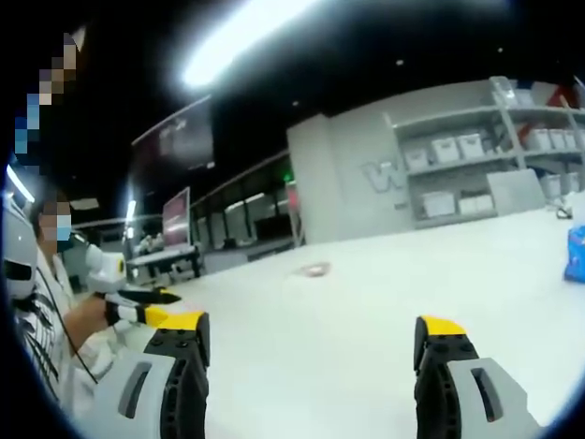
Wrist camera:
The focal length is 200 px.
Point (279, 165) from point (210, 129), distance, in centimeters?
329.6 centimeters.

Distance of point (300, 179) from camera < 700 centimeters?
Yes.

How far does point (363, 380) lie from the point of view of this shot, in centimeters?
11.7 centimeters.

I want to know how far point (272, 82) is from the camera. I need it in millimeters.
2385 millimeters.

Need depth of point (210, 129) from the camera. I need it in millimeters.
716 millimeters.

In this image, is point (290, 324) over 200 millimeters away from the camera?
Yes.

